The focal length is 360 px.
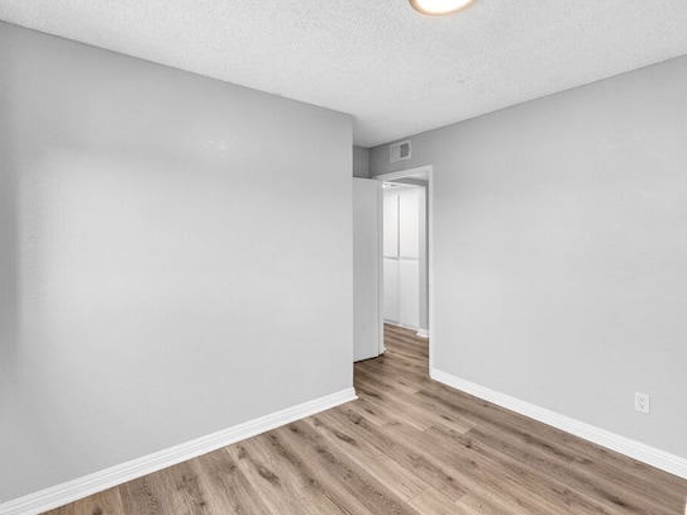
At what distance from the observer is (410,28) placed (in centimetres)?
196

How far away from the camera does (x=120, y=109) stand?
2.20 m

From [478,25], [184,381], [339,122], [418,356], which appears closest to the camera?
[478,25]

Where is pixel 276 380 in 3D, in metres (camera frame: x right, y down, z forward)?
(-0.53, 0.98, 2.86)

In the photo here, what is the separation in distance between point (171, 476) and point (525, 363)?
109 inches

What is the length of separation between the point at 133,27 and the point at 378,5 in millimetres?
1310

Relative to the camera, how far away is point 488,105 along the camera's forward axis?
3.10m

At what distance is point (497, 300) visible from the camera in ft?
10.7

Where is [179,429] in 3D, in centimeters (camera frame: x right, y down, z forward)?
(-110, 115, 241)

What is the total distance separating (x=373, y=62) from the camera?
2336 millimetres

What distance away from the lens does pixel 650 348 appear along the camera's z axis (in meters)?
2.40

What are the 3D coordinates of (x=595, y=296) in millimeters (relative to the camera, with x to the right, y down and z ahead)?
(1838, 288, 2652)

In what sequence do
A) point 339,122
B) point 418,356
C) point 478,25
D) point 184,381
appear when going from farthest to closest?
point 418,356
point 339,122
point 184,381
point 478,25

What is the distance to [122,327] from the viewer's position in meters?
2.20

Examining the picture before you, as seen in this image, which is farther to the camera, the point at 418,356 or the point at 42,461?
the point at 418,356

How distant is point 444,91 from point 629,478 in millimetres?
2874

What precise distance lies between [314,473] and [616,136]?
9.96 feet

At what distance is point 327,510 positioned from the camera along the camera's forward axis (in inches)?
77.0

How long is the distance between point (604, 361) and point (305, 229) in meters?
2.44

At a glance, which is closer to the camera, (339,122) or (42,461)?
(42,461)

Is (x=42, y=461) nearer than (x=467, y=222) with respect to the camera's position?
Yes

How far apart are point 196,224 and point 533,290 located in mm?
2682

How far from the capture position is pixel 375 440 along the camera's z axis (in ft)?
8.64
